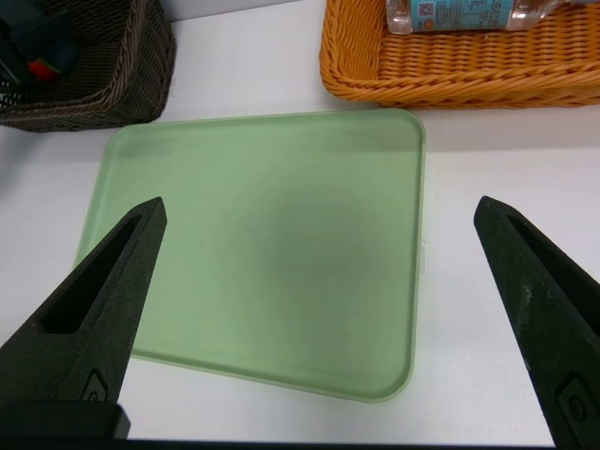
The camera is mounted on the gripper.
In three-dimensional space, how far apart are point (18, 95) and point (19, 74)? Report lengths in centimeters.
The distance is about 18.2cm.

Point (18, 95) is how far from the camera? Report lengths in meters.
The depth is 0.560m.

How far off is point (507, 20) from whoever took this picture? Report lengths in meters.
The depth is 0.368m.

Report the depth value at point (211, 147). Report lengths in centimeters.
Its depth is about 46.5cm.

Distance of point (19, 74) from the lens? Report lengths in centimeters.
Its depth is about 41.4cm.

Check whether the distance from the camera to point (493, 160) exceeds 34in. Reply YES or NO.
NO

